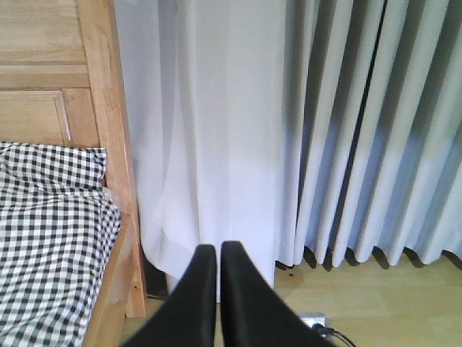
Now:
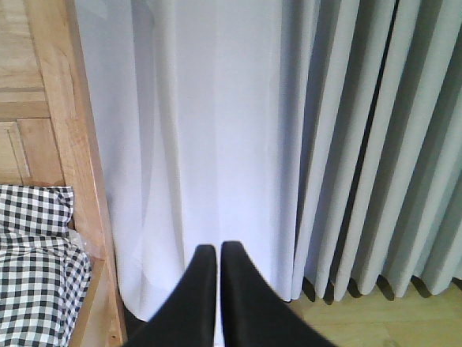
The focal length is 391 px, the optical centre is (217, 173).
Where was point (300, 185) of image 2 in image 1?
[302, 158]
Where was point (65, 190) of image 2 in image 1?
[99, 151]
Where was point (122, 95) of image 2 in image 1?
[148, 72]
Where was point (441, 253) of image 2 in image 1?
[431, 225]
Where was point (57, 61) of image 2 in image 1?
[97, 39]
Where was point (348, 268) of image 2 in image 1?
[345, 237]
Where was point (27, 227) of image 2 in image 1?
[68, 180]
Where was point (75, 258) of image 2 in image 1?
[108, 207]
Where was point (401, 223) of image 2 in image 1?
[395, 196]
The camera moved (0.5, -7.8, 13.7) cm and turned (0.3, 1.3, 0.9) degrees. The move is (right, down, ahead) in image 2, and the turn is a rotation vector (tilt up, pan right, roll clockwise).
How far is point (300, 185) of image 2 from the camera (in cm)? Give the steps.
Match in image 1: (302, 158)
Lens distortion: small
With the camera's turn undone = (302, 158) rotated by (-0.3, -1.3, -0.9) degrees = (293, 159)
Shift in y = 159 - 185 = -26 px
Pixels from centre = 159 - 173 = -14 px
Depth = (focal length * move down - pixels from centre * move ahead) / shift = (391 * (-7.8) - (-14) * 13.7) / (-26) = (-3049.8 - (-191.8)) / (-26) = -2858 / (-26) = 109.9 cm
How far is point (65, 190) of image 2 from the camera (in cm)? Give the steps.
Match in image 1: (99, 151)
Lens distortion: small
With the camera's turn undone = (99, 151) rotated by (-0.3, -1.3, -0.9) degrees = (89, 155)
Shift in y = 155 - 190 = -35 px
Pixels from centre = 155 - 173 = -18 px
Depth = (focal length * move down - pixels from centre * move ahead) / shift = (391 * (-7.8) - (-18) * 13.7) / (-35) = (-3049.8 - (-246.6)) / (-35) = -2803.2 / (-35) = 80.1 cm
